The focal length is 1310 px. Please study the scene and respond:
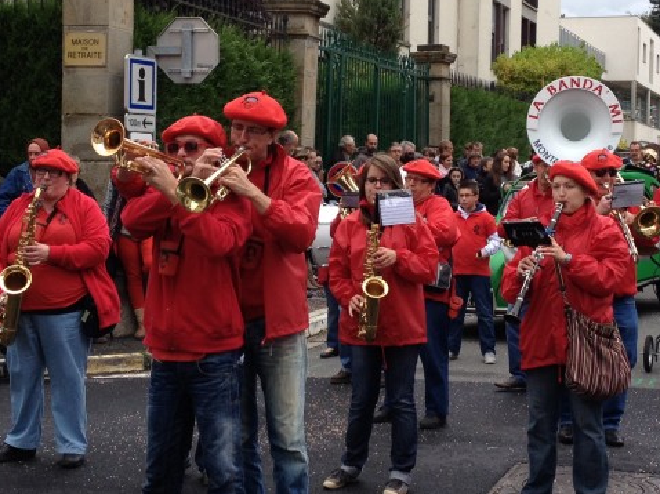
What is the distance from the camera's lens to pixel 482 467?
24.6ft

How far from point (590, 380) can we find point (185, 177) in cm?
245

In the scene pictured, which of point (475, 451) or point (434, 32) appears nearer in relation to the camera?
point (475, 451)

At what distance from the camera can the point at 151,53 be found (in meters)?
13.2

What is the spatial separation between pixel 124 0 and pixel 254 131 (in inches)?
315

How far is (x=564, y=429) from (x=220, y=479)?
3620 mm

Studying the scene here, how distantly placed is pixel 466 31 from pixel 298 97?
23971 millimetres

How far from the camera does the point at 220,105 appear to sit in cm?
1425

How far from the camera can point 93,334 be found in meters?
7.99

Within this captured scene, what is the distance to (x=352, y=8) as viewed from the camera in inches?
1158

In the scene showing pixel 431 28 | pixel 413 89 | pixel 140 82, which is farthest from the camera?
pixel 431 28

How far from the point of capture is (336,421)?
891 cm

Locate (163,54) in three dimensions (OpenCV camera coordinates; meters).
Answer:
(-1.64, -1.91, 13.13)

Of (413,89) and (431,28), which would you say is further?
(431,28)

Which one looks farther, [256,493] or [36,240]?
[36,240]

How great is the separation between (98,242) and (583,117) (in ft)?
26.8

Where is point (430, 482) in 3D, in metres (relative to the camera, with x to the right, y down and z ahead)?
(0.55, 1.28, 7.15)

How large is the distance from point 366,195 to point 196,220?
2.48 m

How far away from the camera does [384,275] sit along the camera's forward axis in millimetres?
7182

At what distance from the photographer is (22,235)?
7.66 metres

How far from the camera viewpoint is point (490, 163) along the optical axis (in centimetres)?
1717

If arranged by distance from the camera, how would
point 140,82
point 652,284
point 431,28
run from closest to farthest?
point 140,82 < point 652,284 < point 431,28

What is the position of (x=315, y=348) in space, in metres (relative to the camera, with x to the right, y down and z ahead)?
(-0.13, 0.97, 12.61)
